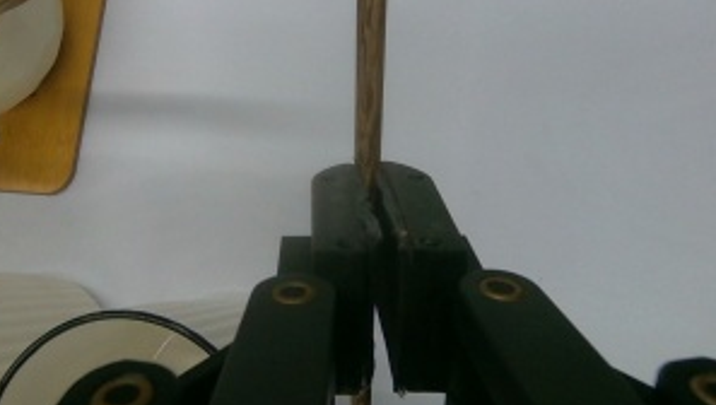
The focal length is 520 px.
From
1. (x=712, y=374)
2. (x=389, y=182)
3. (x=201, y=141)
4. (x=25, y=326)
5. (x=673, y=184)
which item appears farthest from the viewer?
(x=201, y=141)

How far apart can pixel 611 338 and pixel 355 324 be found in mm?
183

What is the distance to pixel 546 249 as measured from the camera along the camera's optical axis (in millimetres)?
233

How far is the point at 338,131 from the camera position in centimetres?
24.8

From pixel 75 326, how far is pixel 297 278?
10.7 cm

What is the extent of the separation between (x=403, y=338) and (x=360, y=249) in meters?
0.01

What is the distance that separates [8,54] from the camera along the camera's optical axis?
210mm

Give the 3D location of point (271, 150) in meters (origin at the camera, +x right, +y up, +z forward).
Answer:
(-0.042, 0.025, 0.250)

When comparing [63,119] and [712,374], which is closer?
[712,374]

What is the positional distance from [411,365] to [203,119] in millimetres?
206

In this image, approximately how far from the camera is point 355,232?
0.09m

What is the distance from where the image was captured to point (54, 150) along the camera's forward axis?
258mm

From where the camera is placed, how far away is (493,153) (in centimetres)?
24.0

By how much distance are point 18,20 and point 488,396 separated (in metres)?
0.23

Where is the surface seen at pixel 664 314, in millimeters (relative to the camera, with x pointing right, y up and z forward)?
(125, -45, 226)

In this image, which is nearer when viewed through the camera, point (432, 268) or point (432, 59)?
point (432, 268)

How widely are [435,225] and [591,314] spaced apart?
0.17 m

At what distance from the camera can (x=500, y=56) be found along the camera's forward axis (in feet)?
0.81

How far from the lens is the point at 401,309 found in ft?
0.26

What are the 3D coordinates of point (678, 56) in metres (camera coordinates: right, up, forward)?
(0.141, 0.065, 0.237)

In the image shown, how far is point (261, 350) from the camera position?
0.204 feet

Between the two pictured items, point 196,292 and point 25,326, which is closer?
point 25,326

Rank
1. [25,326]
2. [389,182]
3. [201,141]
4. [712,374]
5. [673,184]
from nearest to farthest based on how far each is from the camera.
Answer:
[712,374], [389,182], [25,326], [673,184], [201,141]
